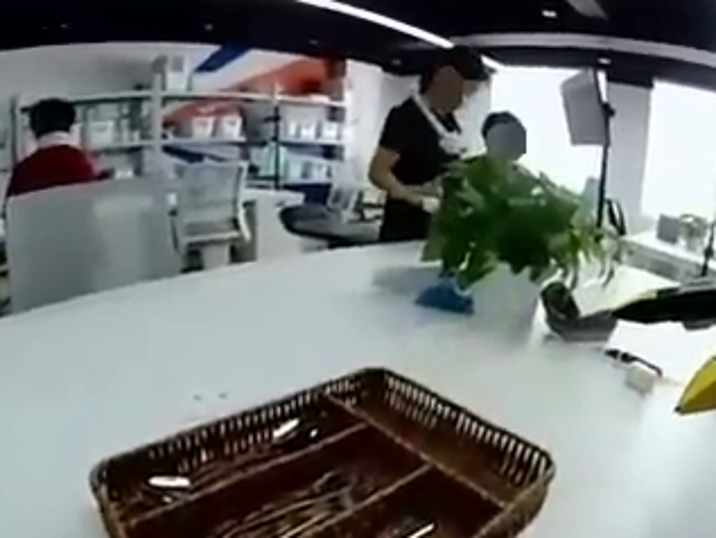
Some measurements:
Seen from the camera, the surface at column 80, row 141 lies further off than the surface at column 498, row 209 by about 3.85 m.
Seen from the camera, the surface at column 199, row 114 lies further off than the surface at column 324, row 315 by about 4.45 m.
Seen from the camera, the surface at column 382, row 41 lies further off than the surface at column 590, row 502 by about 5.69 m.
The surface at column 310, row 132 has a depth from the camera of 6.08 m.
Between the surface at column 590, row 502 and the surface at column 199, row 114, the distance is 5.77 m.
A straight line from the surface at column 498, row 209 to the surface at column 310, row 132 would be 5.60 m long.
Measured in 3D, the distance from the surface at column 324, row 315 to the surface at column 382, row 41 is 6.17 m.
